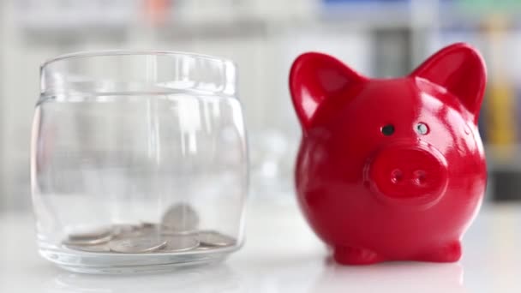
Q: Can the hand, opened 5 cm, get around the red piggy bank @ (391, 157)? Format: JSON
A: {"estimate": false}
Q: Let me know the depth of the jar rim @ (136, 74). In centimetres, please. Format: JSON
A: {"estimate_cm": 40.6}
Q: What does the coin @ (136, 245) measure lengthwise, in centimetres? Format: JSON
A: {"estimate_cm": 2.3}
